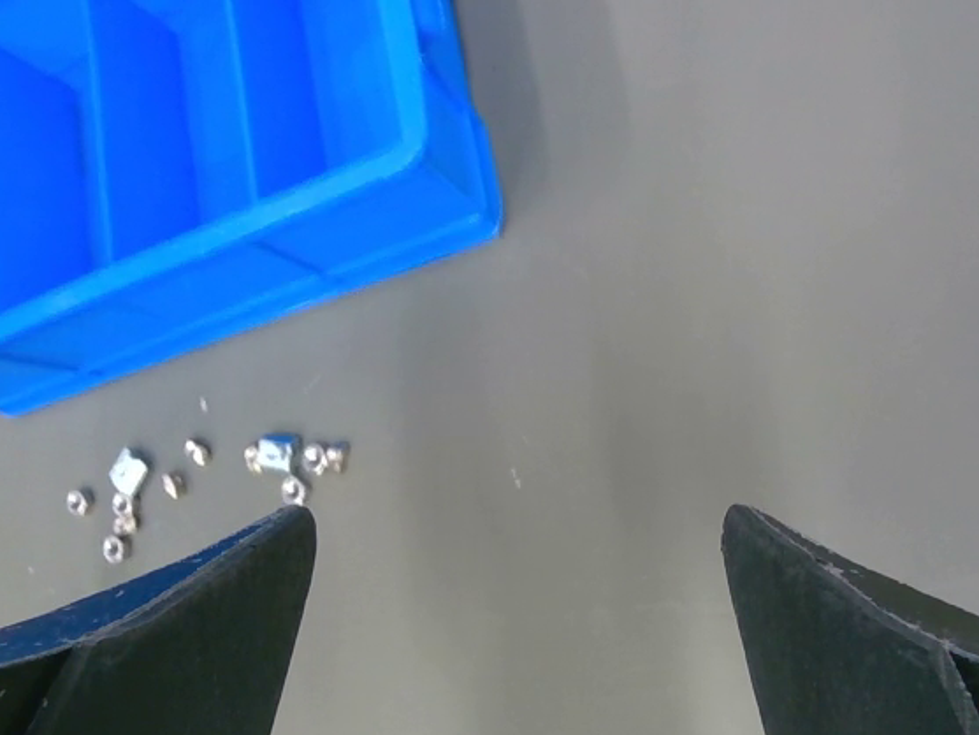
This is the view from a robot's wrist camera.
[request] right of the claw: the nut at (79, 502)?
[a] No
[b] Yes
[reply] [a]
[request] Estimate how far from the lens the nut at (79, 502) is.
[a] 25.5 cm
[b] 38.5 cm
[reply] [b]
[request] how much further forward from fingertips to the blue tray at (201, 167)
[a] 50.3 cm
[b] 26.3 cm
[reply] [b]
